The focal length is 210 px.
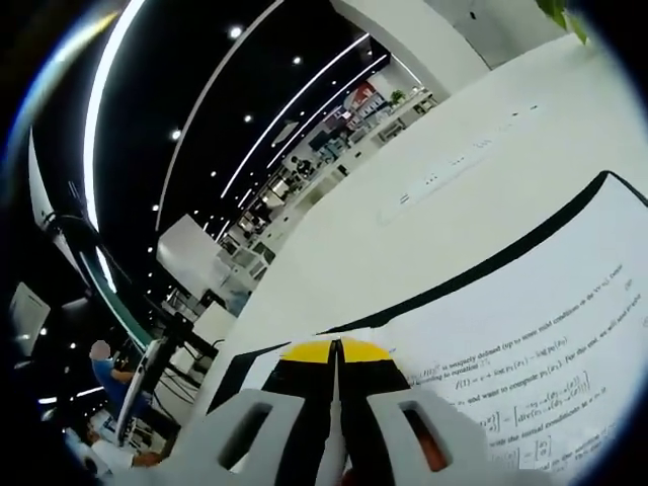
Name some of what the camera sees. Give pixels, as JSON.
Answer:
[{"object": "printed page", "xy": [525, 349]}]

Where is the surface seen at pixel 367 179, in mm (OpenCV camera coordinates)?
(88, -173, 518)

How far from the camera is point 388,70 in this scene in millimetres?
4599

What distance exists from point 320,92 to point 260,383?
6.47 metres

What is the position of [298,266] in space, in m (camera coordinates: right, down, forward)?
(-0.066, 0.036, 0.410)

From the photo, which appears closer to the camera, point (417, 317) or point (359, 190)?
point (417, 317)

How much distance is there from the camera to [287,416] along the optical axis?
4.8 centimetres

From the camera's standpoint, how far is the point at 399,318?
0.12 m

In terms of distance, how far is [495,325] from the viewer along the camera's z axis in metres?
0.07

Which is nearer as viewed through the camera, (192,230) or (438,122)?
(438,122)

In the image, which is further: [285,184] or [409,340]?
[285,184]

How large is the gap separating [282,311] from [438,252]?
0.764ft

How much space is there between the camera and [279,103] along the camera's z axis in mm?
3801

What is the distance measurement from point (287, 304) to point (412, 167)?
0.30 metres

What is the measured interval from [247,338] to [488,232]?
0.37m

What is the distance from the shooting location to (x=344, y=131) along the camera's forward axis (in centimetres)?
427.9

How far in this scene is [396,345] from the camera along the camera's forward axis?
10.3cm

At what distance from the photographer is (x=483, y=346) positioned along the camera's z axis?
0.214 feet
